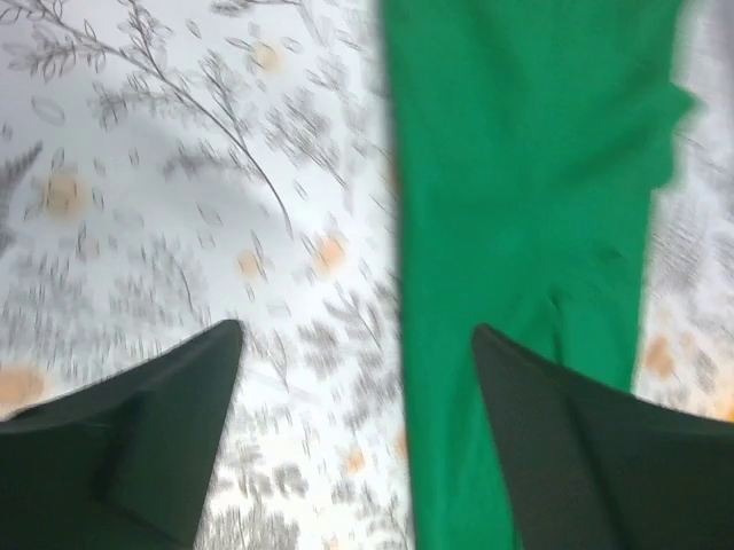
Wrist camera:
the surface at <234, 313> distance from lens (cm) = 21.5
line length the surface at <234, 313> to the surface at <530, 196> (cm) = 18.5
closer: the surface at <682, 497> or the surface at <118, 259> = surface at <682, 497>
sensor-to-surface at <530, 196> distance (cm) = 27.1
the surface at <416, 261> observed depth (cm) = 24.6
d(the surface at <39, 55>, the surface at <233, 379>) (cm) = 12.9
